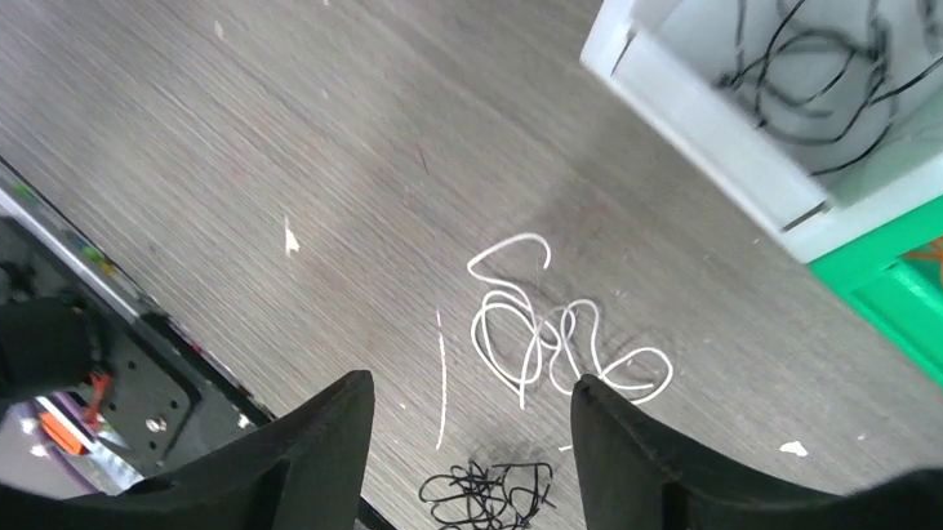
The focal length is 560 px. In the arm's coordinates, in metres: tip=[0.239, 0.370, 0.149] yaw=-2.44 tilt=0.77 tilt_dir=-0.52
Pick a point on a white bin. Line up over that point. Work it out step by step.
White bin: at (658, 52)
Spot straight below the gripper: (560, 311)
Gap right in the picture ≈ 0.043 m
Gap up in the picture ≈ 0.104 m
Picture right, in the arm's axes = (cos(yaw), sin(yaw)) = (cos(-2.44), sin(-2.44)) = (-0.764, -0.645)
Picture up, in the arm's axes = (-sin(yaw), cos(yaw)) = (0.645, -0.764)
Move = gap right * picture right + gap up * picture up = 0.043 * (-0.764, -0.645) + 0.104 * (0.645, -0.764) = (0.034, -0.107) m
New position = tip + move = (0.239, 0.370) + (0.034, -0.107) = (0.273, 0.263) m
Distance to move = sqrt(0.034^2 + (-0.107)^2) = 0.112 m
Lined up before the move (within 0.02 m)? 0.112 >= 0.02, so no
